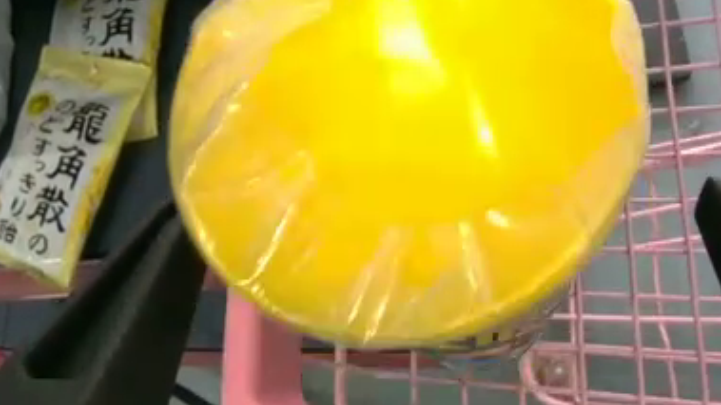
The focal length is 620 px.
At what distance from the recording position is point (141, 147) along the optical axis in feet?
1.711

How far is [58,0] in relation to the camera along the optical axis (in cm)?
59.3

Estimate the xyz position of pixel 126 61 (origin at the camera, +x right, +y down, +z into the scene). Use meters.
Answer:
(-0.190, -0.114, 0.527)

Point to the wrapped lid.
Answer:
[409,124]

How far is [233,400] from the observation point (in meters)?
0.174

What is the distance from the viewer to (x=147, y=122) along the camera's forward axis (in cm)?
51.9

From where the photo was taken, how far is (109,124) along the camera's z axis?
0.512 m

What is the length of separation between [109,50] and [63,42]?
0.192ft

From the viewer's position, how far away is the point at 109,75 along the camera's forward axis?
0.532 metres

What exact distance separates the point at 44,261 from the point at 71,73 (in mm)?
165

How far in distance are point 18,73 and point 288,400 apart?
556 millimetres

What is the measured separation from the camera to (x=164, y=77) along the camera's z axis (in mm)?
530

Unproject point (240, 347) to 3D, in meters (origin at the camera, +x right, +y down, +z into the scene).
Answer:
(-0.034, 0.041, 0.178)

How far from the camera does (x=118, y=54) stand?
0.536 metres
